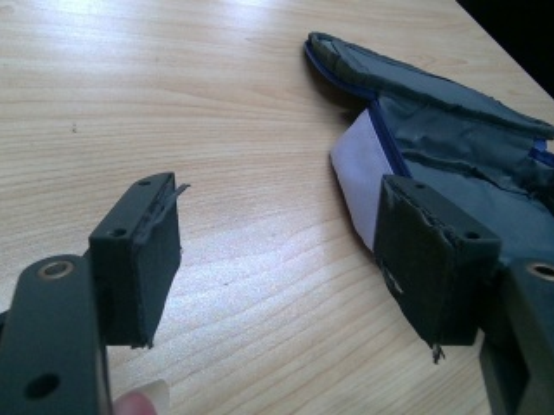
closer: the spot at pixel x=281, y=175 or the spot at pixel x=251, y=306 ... The spot at pixel x=251, y=306.
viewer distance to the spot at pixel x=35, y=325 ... 2.2 in.
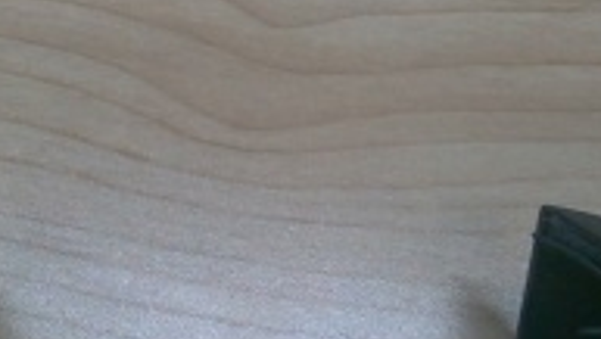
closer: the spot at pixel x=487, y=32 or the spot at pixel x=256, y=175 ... The spot at pixel x=256, y=175.
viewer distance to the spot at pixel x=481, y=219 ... 4.6 in.
